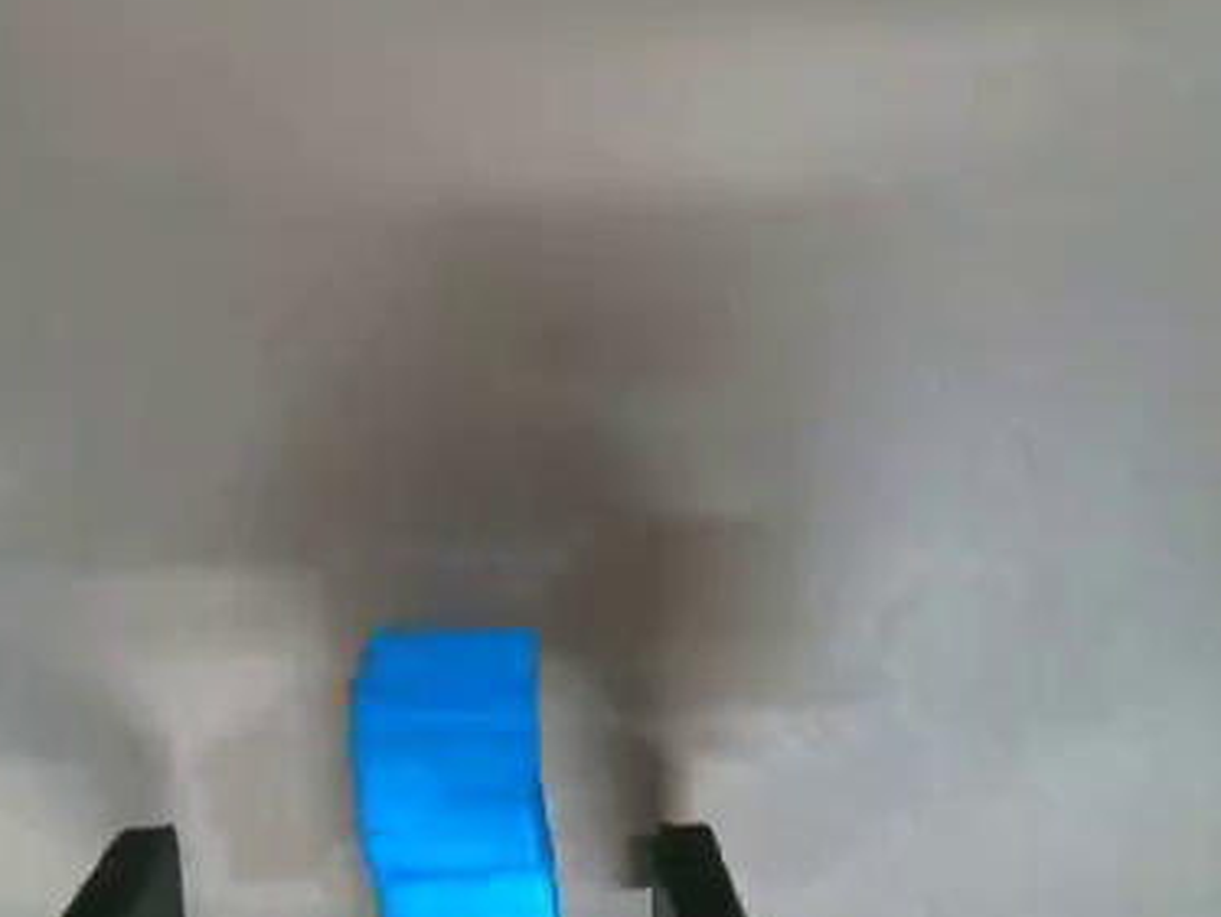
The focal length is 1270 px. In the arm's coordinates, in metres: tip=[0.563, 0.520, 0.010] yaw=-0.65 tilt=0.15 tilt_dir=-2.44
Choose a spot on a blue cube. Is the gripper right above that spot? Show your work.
Blue cube: pixel (455, 830)
Going straight down, the gripper lands at: (424, 865)
Gap right in the picture ≈ 0.006 m
Gap up in the picture ≈ 0.021 m
Picture right, in the arm's axes = (cos(yaw), sin(yaw)) = (cos(-0.65), sin(-0.65)) = (0.796, -0.605)
Picture up, in the arm's axes = (-sin(yaw), cos(yaw)) = (0.605, 0.796)
Move = gap right × picture right + gap up × picture up = 0.006 × (0.796, -0.605) + 0.021 × (0.605, 0.796) = (0.017, 0.013) m
Goal = tip + move = (0.563, 0.520) + (0.017, 0.013) = (0.580, 0.533) m
Distance to move = √(0.017² + 0.013²) = 0.021 m
Lined up (within 0.02 m)? 0.021 ≥ 0.02, so no
